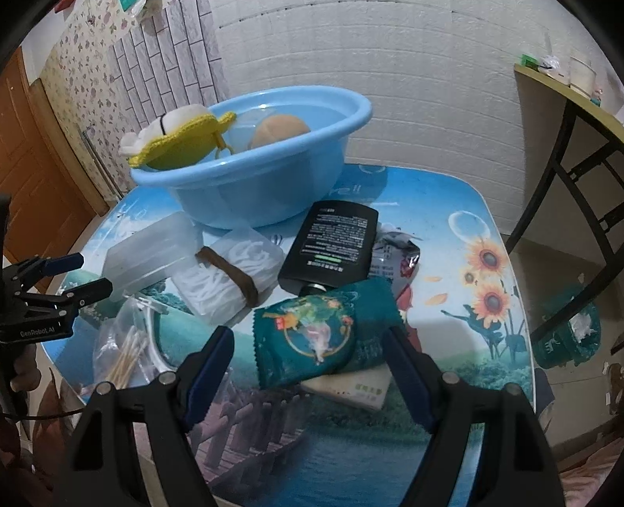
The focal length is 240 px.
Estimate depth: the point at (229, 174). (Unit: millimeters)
Depth: 151 millimeters.
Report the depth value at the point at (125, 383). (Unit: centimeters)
Roughly 12.8 centimeters.
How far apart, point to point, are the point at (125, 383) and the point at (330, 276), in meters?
~0.185 meters
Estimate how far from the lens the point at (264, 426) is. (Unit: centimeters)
Depth: 11.7 centimeters.
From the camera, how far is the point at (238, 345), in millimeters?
Its depth is about 155 millimeters.
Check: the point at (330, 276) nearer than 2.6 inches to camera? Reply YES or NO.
NO
